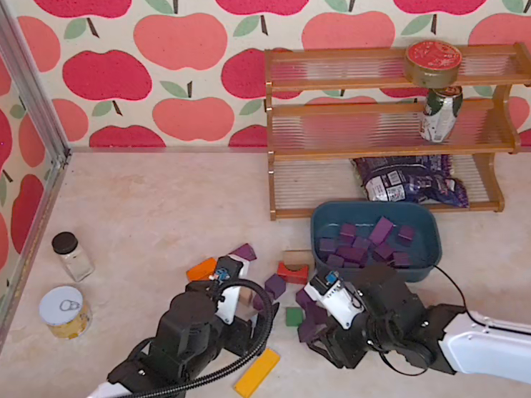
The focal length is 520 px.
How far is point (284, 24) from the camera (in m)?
1.037
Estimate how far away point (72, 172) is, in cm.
119.8
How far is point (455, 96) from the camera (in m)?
0.954
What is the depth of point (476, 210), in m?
1.102
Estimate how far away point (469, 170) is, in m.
1.185
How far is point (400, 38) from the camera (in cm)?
105.6
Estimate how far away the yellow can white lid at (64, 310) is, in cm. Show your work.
Real size ≈ 10.0 cm
Edge pixels: (45, 290), (84, 329)
Apparent size = √((84 - 45)² + (329 - 290)²) = 55 px
Depth = focal length · real size / apparent size = 520 · 10.0 / 55 = 94.5 cm
